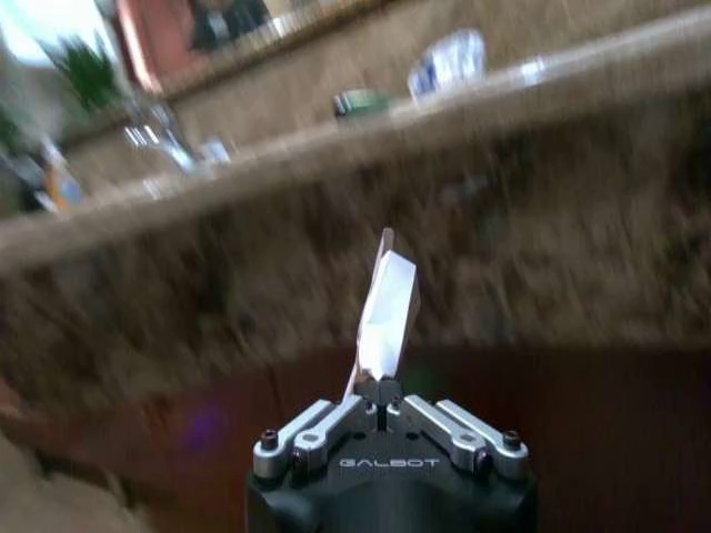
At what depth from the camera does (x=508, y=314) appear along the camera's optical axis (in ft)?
1.280

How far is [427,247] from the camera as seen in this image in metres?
0.393

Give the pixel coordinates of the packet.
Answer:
(387, 304)

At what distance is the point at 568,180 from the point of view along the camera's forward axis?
1.094ft

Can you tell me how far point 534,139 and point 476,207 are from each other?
7.0cm

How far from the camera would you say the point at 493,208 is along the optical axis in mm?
363

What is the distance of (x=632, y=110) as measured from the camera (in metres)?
0.297

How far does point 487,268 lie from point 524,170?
0.272ft

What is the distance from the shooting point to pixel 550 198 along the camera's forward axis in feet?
1.129

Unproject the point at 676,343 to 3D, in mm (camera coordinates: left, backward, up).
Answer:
(-296, -333, -48)

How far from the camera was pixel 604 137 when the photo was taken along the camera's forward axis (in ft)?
1.022

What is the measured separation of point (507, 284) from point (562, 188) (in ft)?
0.291

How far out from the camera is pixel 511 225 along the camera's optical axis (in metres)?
0.363

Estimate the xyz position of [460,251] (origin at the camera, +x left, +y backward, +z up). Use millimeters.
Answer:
(-110, -385, 18)
